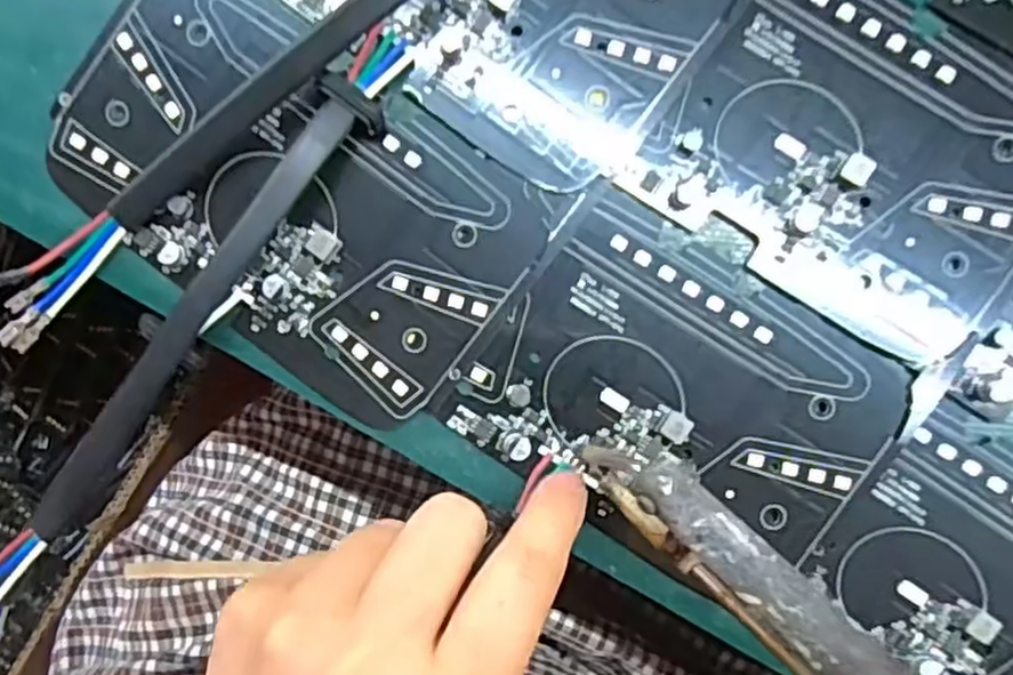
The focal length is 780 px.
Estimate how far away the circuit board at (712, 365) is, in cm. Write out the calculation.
Edge pixels: (530, 286), (855, 486)
Real size ~ 10.3 cm
Size in the image = sqrt((855 - 530)**2 + (486 - 286)**2) = 382 px
Depth = focal length * real size / size in the image = 780 * 10.3 / 382 = 21.0 cm
